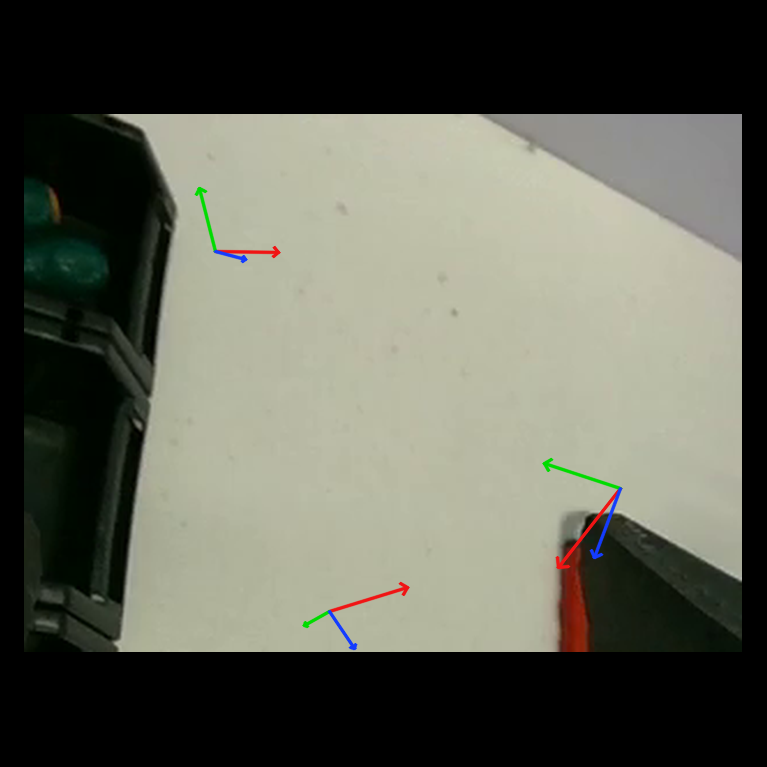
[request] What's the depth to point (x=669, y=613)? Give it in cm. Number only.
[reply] 10.9
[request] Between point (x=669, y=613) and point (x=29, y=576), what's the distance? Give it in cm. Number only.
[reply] 9.8
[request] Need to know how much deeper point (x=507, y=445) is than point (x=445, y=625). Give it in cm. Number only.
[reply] 8.8
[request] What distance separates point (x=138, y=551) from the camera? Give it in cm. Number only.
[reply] 43.8
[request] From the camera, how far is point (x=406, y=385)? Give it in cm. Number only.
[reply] 58.5
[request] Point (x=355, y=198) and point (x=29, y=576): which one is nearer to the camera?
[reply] point (x=29, y=576)
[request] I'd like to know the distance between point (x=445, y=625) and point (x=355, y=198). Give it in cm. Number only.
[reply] 28.9
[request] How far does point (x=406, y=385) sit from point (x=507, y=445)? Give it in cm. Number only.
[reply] 8.9
